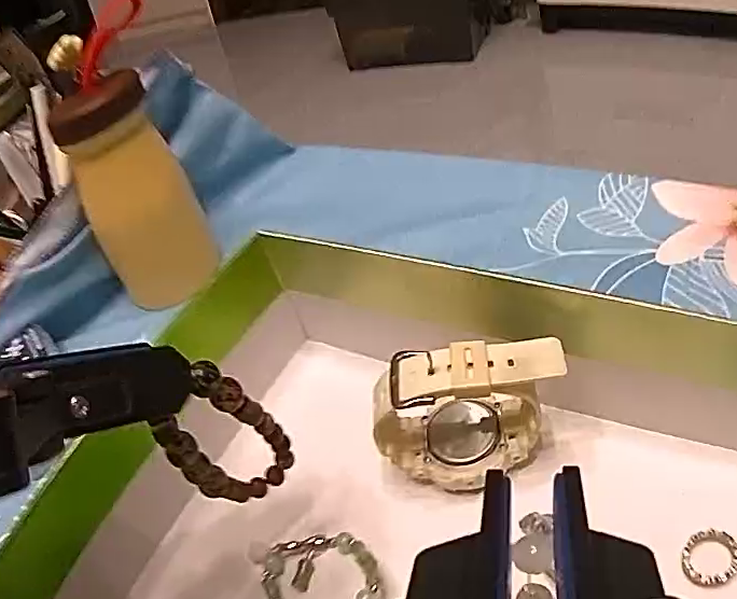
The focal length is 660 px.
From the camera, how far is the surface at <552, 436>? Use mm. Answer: about 263 millimetres
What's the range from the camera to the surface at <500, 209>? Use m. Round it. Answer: about 0.39 metres
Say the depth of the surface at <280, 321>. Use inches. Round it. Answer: about 13 inches
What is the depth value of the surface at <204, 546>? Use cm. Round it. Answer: about 27 centimetres
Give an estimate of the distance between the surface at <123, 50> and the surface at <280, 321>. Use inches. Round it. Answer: about 111 inches
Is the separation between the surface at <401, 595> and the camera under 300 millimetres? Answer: yes
